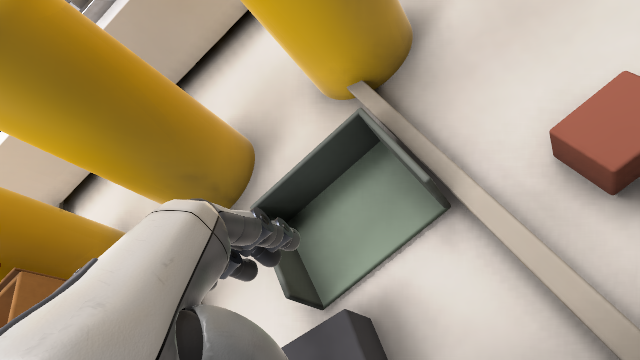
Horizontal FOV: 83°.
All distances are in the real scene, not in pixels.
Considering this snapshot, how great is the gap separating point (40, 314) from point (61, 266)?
0.381 m

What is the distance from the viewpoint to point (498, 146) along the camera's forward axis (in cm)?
24.8

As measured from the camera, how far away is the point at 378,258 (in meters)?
0.254

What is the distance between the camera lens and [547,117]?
0.238m

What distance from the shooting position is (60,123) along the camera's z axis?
0.263 metres

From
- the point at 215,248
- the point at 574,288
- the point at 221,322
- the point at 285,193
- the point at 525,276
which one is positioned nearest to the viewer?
the point at 221,322

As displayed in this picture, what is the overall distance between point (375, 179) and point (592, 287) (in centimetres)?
15.2

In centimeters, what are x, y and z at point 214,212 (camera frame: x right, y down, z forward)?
(-3.9, 1.2, 13.4)

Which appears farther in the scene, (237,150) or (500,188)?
(237,150)

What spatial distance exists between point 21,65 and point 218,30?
1.157 ft

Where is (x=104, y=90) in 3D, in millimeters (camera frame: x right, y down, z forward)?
(-161, -67, 271)

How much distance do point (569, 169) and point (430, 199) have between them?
0.083m

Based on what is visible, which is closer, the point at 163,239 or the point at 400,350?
the point at 163,239

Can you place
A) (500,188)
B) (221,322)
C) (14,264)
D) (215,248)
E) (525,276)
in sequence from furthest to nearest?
(14,264) → (500,188) → (525,276) → (215,248) → (221,322)

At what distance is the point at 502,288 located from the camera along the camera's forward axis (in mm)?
208

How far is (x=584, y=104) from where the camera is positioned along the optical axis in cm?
19.9

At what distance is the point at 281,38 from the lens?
30.5cm

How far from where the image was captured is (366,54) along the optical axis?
1.016 feet

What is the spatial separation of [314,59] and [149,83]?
0.140m

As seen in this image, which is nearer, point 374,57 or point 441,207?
point 441,207

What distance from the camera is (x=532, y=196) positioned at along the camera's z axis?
22.1 cm

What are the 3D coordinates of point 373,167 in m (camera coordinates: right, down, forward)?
(0.043, -0.010, 0.293)

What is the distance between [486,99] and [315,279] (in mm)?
186
